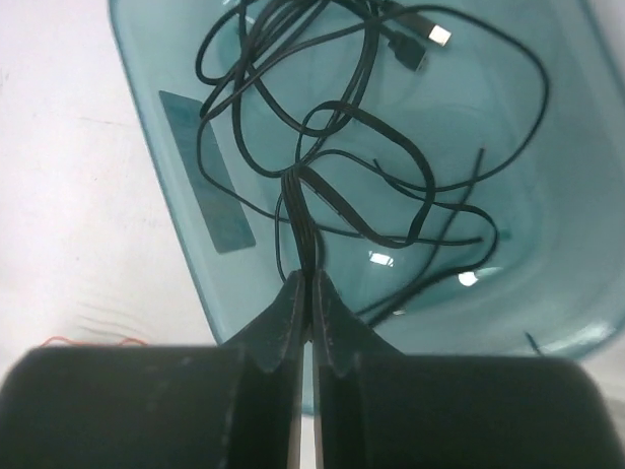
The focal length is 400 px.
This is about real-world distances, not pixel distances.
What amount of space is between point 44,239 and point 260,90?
0.966ft

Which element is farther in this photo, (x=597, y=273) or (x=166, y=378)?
(x=597, y=273)

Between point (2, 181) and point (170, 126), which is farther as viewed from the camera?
point (2, 181)

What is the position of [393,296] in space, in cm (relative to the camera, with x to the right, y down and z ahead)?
(6.0, 4.7, 29.5)

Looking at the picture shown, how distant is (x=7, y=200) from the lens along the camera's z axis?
17.33 inches

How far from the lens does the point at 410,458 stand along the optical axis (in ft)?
0.092

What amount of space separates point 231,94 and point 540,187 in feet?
0.766

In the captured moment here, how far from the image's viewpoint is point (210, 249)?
265mm

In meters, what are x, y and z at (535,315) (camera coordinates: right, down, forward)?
(0.151, 0.055, 0.265)

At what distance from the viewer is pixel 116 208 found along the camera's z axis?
1.270 feet

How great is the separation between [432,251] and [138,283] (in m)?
0.272

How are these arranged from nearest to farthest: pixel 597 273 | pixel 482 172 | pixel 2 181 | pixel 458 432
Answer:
pixel 458 432, pixel 597 273, pixel 482 172, pixel 2 181

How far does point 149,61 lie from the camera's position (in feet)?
0.928

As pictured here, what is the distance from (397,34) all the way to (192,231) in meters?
0.199

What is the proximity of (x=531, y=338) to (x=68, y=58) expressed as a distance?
485 millimetres

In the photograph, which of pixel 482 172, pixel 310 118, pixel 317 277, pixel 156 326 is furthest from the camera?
pixel 156 326

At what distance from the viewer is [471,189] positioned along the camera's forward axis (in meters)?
0.275

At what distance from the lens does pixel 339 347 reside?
79mm

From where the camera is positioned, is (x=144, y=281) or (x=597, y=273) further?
(x=144, y=281)

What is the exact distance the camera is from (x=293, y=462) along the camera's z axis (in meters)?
0.080

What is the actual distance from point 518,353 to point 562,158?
118 millimetres

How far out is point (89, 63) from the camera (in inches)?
15.78

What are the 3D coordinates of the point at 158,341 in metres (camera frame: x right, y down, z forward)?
(-0.144, 0.101, 0.368)
